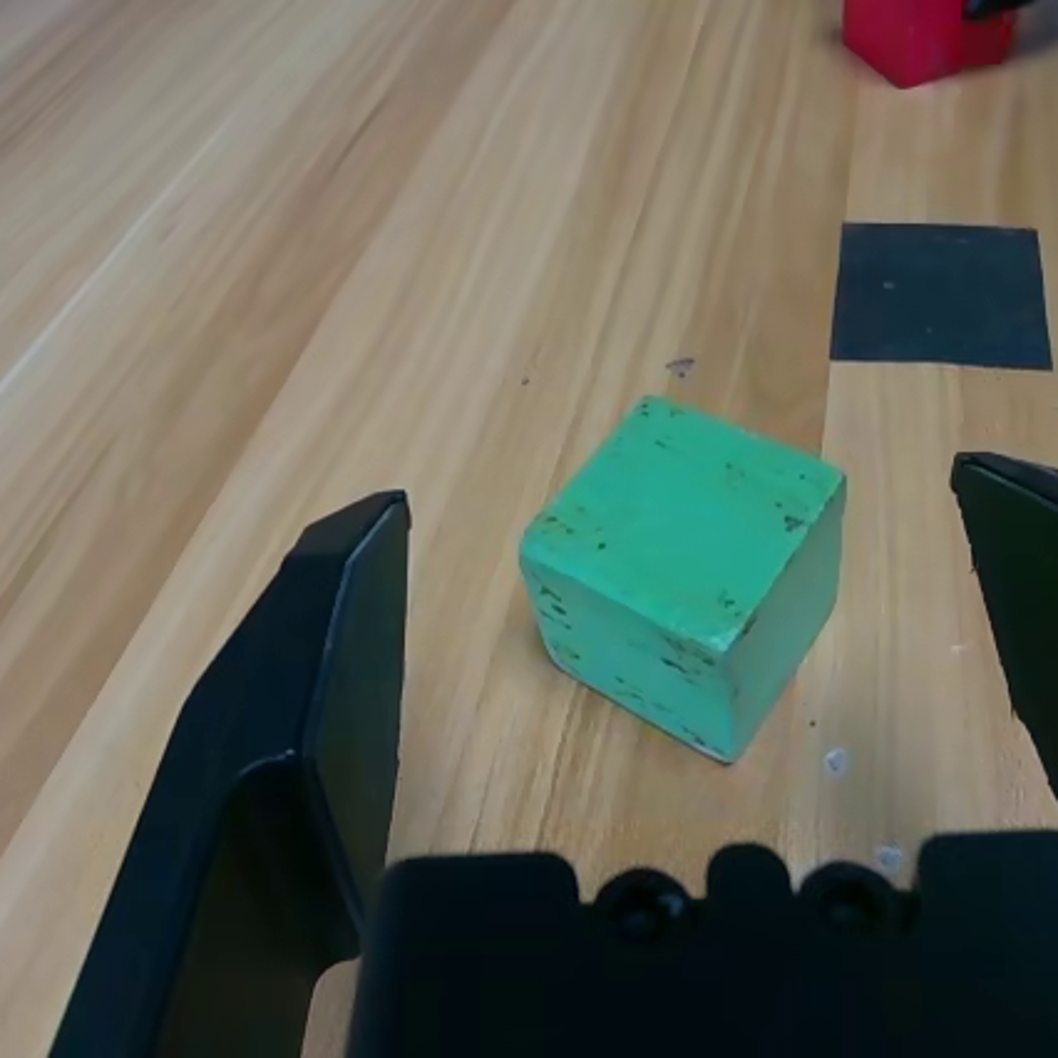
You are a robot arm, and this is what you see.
Check whether the width of the green block at pixel [681, 562] is under 100mm. Return a boolean.
True

Where along the depth axis is the green block at pixel [681, 562], counting from the camera in mm?
In camera coordinates, the green block at pixel [681, 562] has a depth of 162mm.

